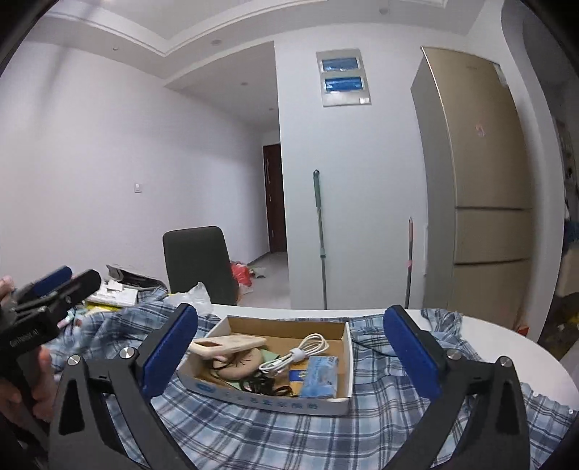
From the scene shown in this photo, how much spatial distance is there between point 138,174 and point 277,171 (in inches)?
114.36

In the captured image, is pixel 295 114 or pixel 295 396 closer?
pixel 295 396

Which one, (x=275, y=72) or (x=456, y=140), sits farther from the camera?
(x=275, y=72)

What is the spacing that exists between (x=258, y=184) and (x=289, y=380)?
3977 mm

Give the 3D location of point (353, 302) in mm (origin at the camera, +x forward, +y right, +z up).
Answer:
(1444, 448, -421)

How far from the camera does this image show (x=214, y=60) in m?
1.473

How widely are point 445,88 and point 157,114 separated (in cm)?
233.6

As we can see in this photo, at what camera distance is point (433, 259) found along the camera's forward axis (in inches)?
44.00

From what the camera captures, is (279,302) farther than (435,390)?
Yes

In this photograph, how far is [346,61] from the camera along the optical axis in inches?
45.33

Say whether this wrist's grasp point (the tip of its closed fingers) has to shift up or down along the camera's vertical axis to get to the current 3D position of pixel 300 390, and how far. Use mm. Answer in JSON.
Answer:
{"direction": "down", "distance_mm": 144}

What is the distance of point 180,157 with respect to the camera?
2.072m

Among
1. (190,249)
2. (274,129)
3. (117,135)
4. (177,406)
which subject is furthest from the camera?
(274,129)

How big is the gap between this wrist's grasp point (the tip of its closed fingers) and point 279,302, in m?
2.295

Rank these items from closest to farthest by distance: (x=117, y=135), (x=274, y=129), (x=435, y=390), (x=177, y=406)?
1. (x=435, y=390)
2. (x=177, y=406)
3. (x=117, y=135)
4. (x=274, y=129)

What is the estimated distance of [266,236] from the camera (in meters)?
4.317

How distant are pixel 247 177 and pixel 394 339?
375.9cm

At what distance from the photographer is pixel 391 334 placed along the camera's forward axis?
9.8cm

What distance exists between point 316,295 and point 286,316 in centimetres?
105.1

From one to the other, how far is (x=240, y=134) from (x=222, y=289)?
2939 mm

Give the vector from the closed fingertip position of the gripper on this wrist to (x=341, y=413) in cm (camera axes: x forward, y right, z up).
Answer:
(7.8, 6.4, -17.4)

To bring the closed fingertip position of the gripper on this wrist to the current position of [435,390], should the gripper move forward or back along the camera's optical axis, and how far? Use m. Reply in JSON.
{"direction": "back", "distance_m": 0.076}

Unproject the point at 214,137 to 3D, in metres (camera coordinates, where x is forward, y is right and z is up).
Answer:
(2.644, -1.000, 1.393)

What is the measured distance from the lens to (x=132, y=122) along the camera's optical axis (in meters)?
1.393

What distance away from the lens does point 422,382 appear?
63 millimetres

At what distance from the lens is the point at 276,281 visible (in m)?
2.960

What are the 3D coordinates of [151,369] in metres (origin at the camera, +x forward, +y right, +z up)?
(0.061, -0.051, -0.048)
